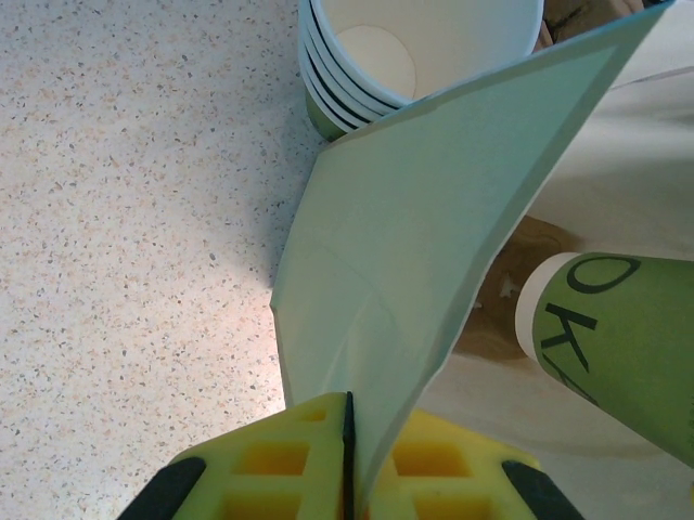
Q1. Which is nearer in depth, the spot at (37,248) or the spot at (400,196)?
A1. the spot at (400,196)

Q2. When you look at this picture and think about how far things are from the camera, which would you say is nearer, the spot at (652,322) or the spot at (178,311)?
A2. the spot at (652,322)

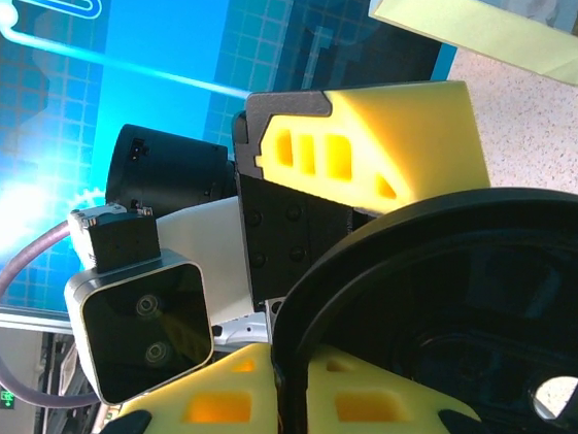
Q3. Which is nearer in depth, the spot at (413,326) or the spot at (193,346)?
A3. the spot at (413,326)

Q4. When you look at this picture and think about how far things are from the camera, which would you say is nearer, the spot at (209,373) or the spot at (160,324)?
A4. the spot at (209,373)

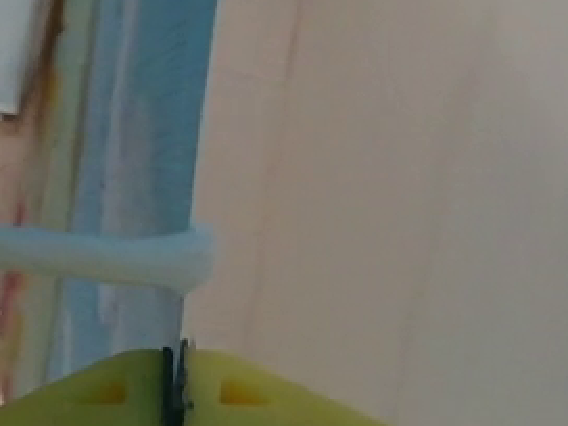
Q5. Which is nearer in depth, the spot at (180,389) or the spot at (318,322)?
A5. the spot at (180,389)

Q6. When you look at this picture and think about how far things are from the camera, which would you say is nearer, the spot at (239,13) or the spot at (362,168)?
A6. the spot at (362,168)

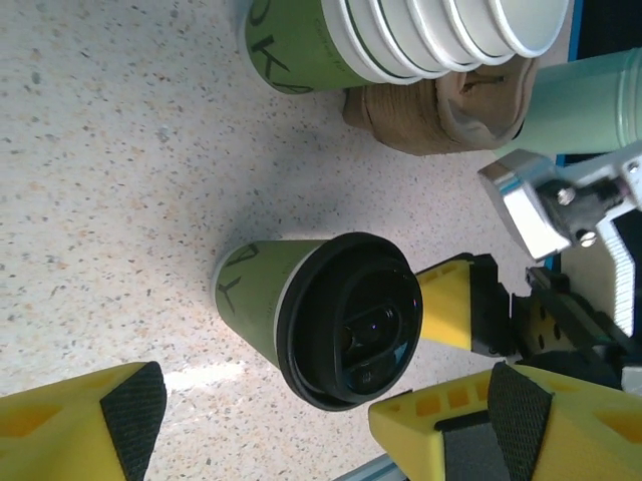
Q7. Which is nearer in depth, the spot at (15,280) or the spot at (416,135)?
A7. the spot at (15,280)

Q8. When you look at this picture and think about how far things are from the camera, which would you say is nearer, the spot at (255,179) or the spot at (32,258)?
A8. the spot at (32,258)

